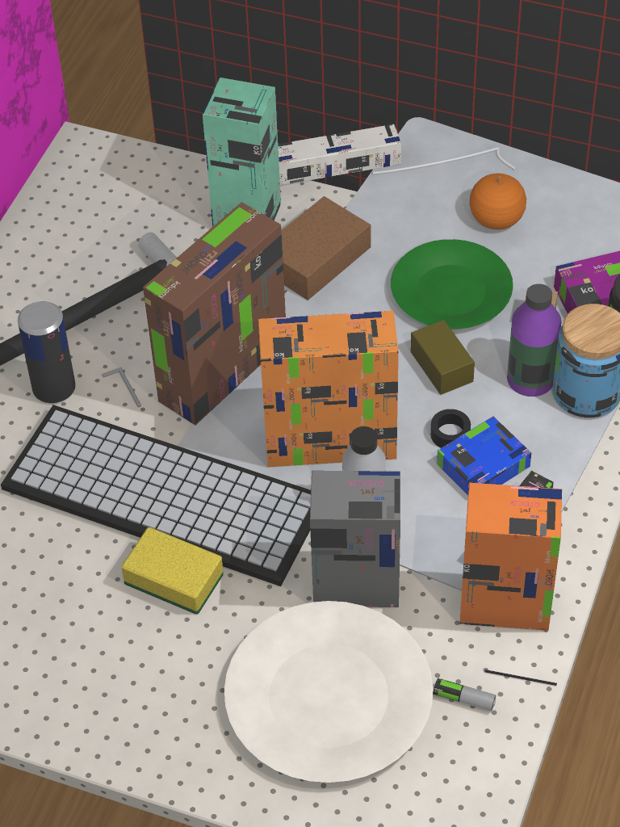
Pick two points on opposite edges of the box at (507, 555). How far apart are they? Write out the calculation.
Real span ≈ 9.8 cm
Opposite edges: (464, 553), (557, 559)
Span in the image = √((557 − 464)² + (559 − 553)²) = 93 px
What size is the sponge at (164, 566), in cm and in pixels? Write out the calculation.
Real span ≈ 10.2 cm
Opposite edges: (130, 552), (214, 587)
Span in the image = √((214 − 130)² + (587 − 552)²) = 91 px
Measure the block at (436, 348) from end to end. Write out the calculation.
Real span ≈ 8.6 cm
Opposite edges: (422, 328), (462, 385)
Span in the image = √((462 − 422)² + (385 − 328)²) = 70 px
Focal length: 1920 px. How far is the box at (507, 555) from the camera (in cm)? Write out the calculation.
Distance from the camera = focal length × real span ÷ span in the image = 1920 × 9.8 ÷ 93 = 202.3 cm
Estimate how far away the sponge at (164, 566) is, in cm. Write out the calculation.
Distance from the camera = focal length × real span ÷ span in the image = 1920 × 10.2 ÷ 91 = 215.2 cm
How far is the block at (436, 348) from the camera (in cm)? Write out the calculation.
Distance from the camera = focal length × real span ÷ span in the image = 1920 × 8.6 ÷ 70 = 235.9 cm
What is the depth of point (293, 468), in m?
2.265
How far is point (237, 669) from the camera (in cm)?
207.9
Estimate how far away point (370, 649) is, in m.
2.101
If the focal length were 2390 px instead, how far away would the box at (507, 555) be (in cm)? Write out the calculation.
Distance from the camera = focal length × real span ÷ span in the image = 2390 × 9.8 ÷ 93 = 251.8 cm
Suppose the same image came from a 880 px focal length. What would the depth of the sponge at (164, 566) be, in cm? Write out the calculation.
Distance from the camera = focal length × real span ÷ span in the image = 880 × 10.2 ÷ 91 = 98.6 cm
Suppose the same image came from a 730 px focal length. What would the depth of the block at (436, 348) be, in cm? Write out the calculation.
Distance from the camera = focal length × real span ÷ span in the image = 730 × 8.6 ÷ 70 = 89.7 cm
